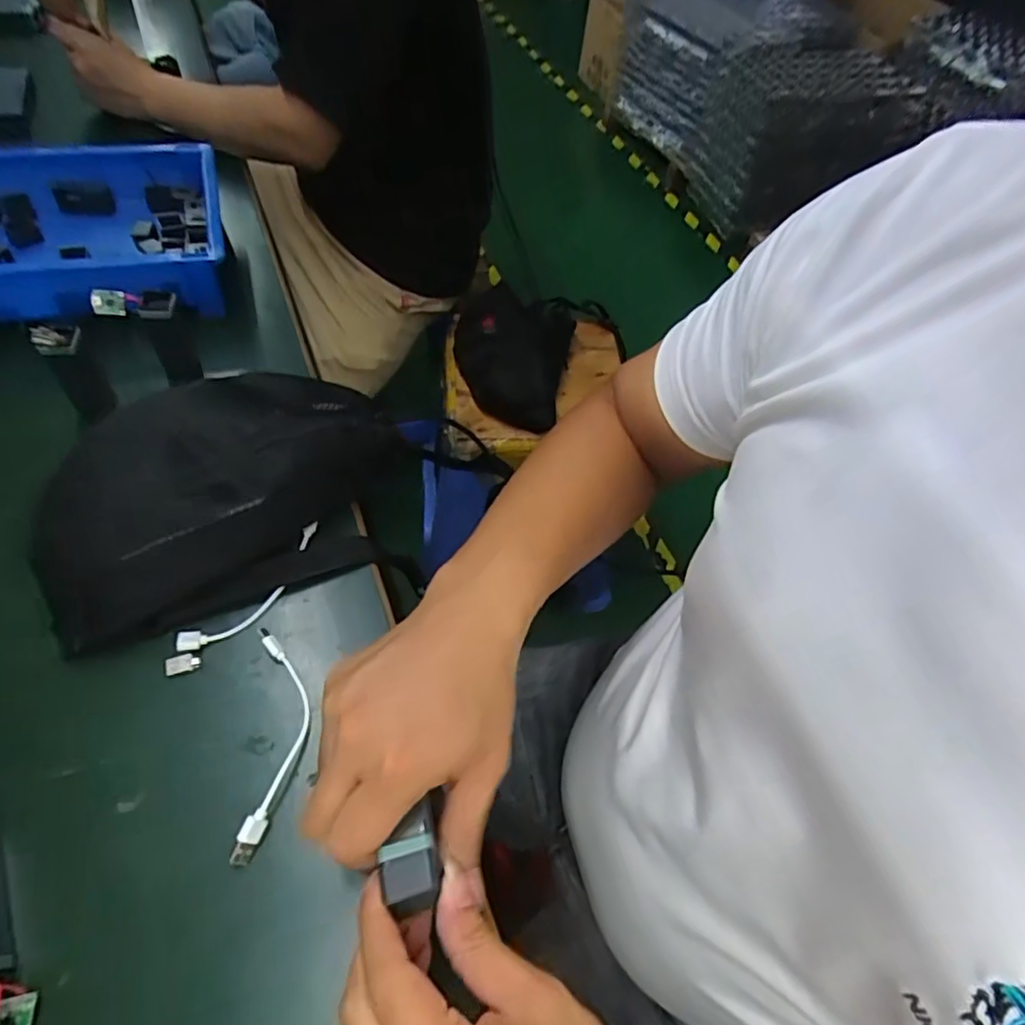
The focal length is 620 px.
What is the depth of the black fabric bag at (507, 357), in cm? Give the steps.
Edge pixels: (506, 282), (506, 425)
Real size ≈ 22.6 cm
Size in pixels = 425 − 282 = 143 px
Depth = focal length × real size / size in pixels = 620 × 22.6 / 143 = 98.0 cm
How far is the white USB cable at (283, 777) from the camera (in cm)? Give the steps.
Edge pixels: (270, 632), (236, 868)
Real size ≈ 15.4 cm
Size in pixels = √((270 − 236)² + (868 − 632)²) = 238 px
Depth = focal length × real size / size in pixels = 620 × 15.4 / 238 = 40.1 cm
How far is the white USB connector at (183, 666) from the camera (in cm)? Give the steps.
Edge pixels: (164, 669), (201, 659)
Real size ≈ 2.6 cm
Size in pixels = √((201 − 164)² + (669 − 659)²) = 38 px
Depth = focal length × real size / size in pixels = 620 × 2.6 / 38 = 42.4 cm
